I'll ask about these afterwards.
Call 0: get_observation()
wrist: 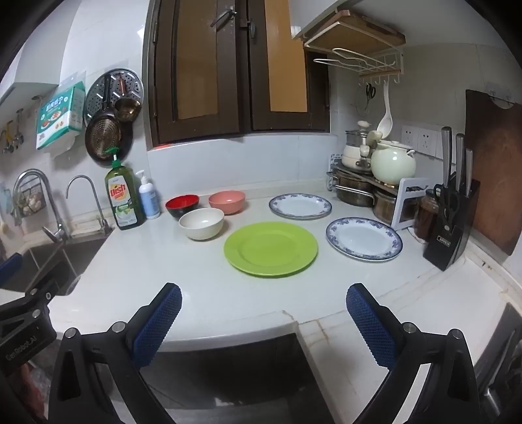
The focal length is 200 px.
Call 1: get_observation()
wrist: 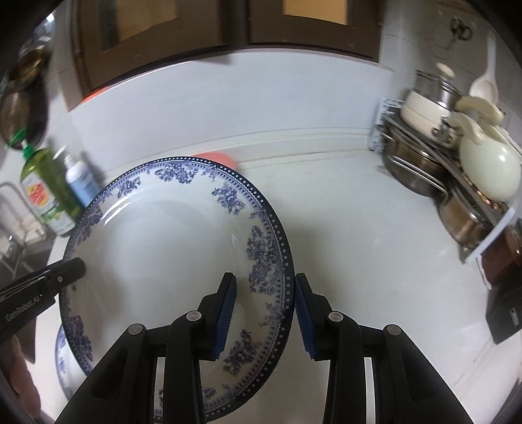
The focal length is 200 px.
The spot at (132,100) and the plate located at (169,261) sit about 34.4 cm from each other.
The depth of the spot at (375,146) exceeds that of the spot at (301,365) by 25.9 cm.
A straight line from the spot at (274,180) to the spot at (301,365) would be 31.5 cm long.
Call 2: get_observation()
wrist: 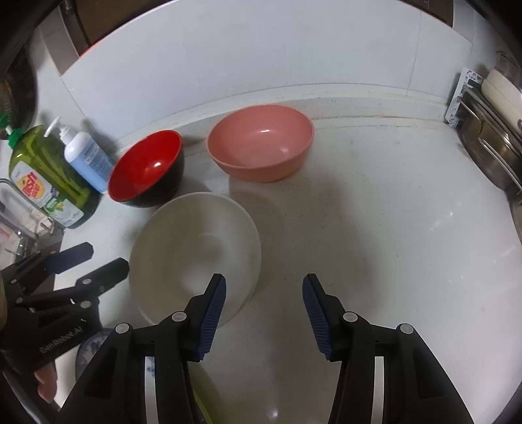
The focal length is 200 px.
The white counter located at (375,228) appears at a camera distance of 19.2 cm.
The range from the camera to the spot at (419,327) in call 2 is 13.6 cm.
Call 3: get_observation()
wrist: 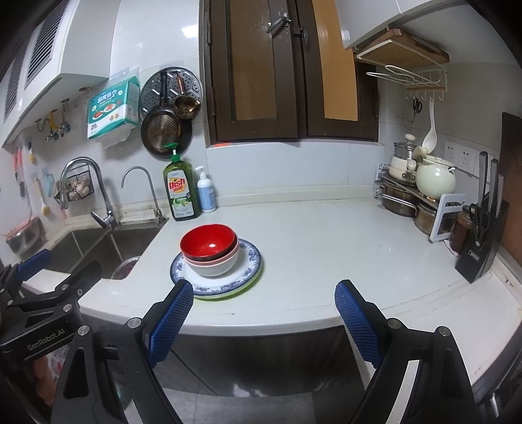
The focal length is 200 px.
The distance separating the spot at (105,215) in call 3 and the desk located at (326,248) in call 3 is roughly 99.8 cm.
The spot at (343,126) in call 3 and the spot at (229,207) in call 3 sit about 58.9 cm from each other.
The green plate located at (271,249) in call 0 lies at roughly 46.2 cm from the camera.
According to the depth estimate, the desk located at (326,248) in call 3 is 50.8 cm from the camera.
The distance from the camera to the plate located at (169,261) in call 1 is 12.7 cm.
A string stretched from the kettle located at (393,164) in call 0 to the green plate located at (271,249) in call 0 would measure 40.7 cm.
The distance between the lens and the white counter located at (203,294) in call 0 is 34.6 cm.
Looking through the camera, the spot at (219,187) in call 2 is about 24.5 cm away.
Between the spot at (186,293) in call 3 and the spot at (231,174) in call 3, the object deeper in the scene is the spot at (231,174) in call 3.
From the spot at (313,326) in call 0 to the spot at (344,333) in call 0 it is 5.2 cm.
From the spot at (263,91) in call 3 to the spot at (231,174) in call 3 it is 36.0 cm.
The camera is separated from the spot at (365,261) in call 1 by 26.7 cm.
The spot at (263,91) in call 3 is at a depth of 65.8 cm.
